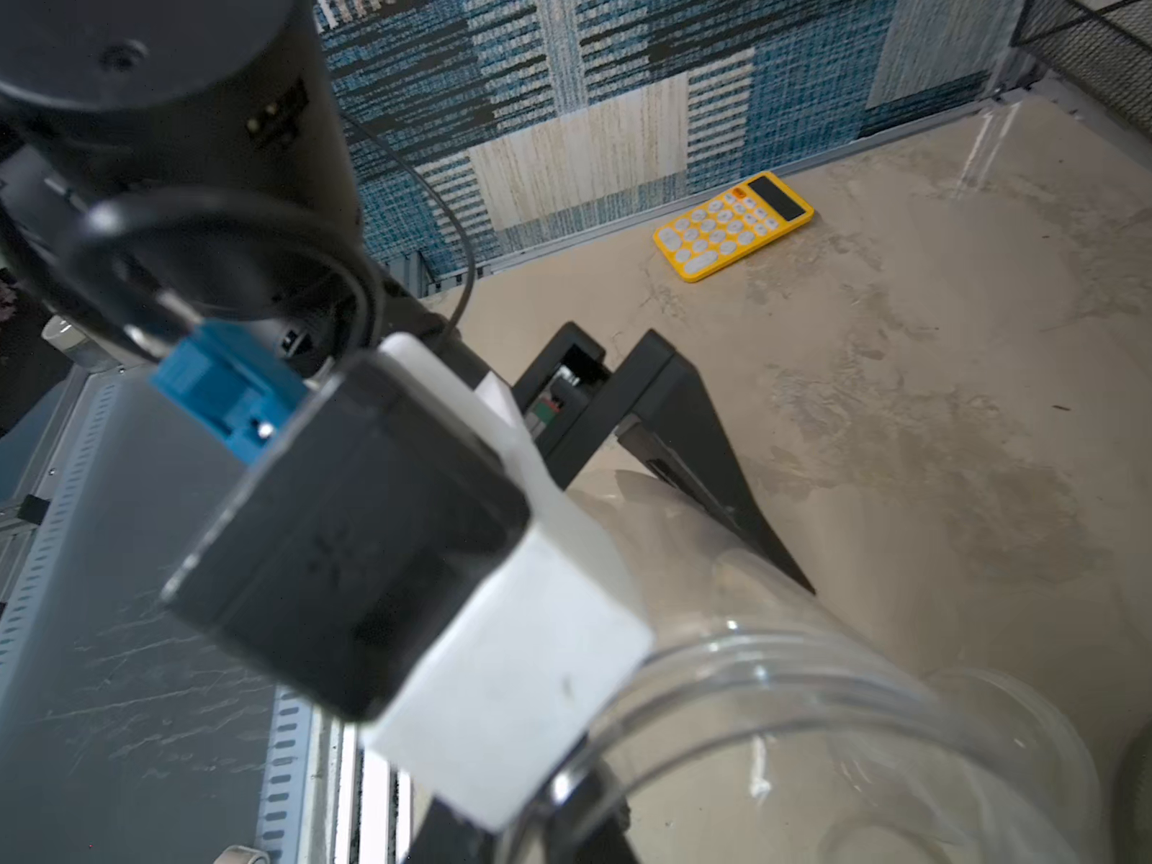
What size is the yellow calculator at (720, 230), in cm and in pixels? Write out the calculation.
Physical size: about 14.2 cm
Opposite edges: (667, 259), (793, 192)
Size in the image = sqrt((793 - 667)^2 + (259 - 192)^2) = 143 px
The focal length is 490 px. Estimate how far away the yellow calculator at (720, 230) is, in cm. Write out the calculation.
Depth = focal length * physical size / size in the image = 490 * 14.2 / 143 = 48.7 cm
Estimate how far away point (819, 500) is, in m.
0.372
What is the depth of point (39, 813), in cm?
42.5
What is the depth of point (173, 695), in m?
0.442
